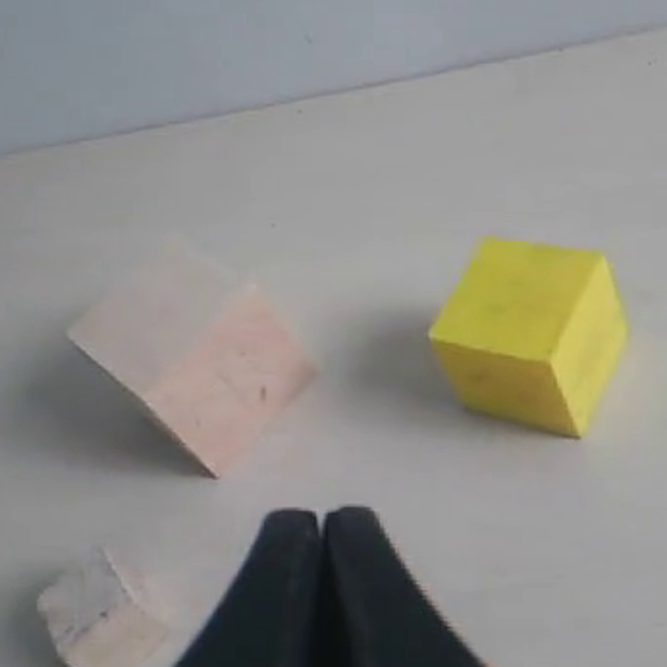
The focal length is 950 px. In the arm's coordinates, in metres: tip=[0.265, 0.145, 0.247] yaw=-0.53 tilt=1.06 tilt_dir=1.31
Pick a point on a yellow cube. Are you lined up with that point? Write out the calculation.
Yellow cube: at (529, 334)
Where the gripper would land if it went straight down: below the image
Gap right in the image: about -0.003 m
Gap up in the image: about 0.192 m
Image right, in the arm's axes = (cos(yaw), sin(yaw)) = (cos(-0.53), sin(-0.53)) = (0.863, -0.506)
Image up, in the arm's axes = (-sin(yaw), cos(yaw)) = (0.506, 0.863)
Move = gap right * image right + gap up * image up = -0.003 * (0.863, -0.506) + 0.192 * (0.506, 0.863) = (0.095, 0.167) m
Target = tip + move = (0.265, 0.145) + (0.095, 0.167) = (0.360, 0.312) m
Length of the move = sqrt(0.095^2 + 0.167^2) = 0.192 m
Lined up (within 0.02 m)? 0.192 >= 0.02, so no
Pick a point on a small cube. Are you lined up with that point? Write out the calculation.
Small cube: at (189, 338)
Where the gripper would land if it went straight down: below the image
Gap right in the image: about -0.160 m
Gap up in the image: about 0.222 m
Image right, in the arm's axes = (cos(yaw), sin(yaw)) = (cos(-0.53), sin(-0.53)) = (0.863, -0.506)
Image up, in the arm's axes = (-sin(yaw), cos(yaw)) = (0.506, 0.863)
Move = gap right * image right + gap up * image up = -0.160 * (0.863, -0.506) + 0.222 * (0.506, 0.863) = (-0.026, 0.273) m
Target = tip + move = (0.265, 0.145) + (-0.026, 0.273) = (0.239, 0.418) m
Length of the move = sqrt((-0.026)^2 + 0.273^2) = 0.274 m
Lined up (within 0.02 m)? 0.274 >= 0.02, so no
